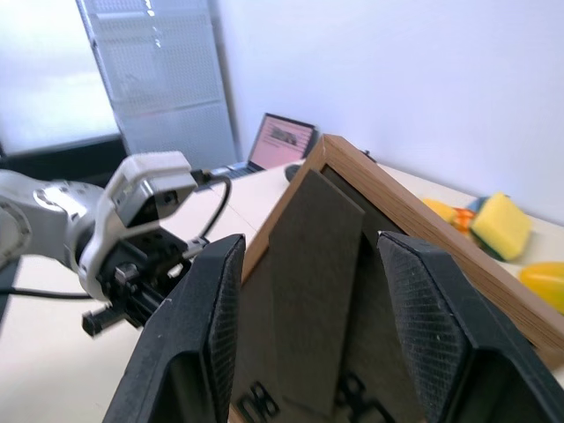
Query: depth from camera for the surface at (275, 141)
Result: approximately 1.184 meters
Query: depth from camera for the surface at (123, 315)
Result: approximately 0.229 meters
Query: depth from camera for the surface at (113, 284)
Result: approximately 0.231 meters
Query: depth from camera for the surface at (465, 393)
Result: approximately 0.062 meters
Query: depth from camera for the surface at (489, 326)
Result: approximately 0.061 meters
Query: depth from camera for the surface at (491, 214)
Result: approximately 0.488 meters
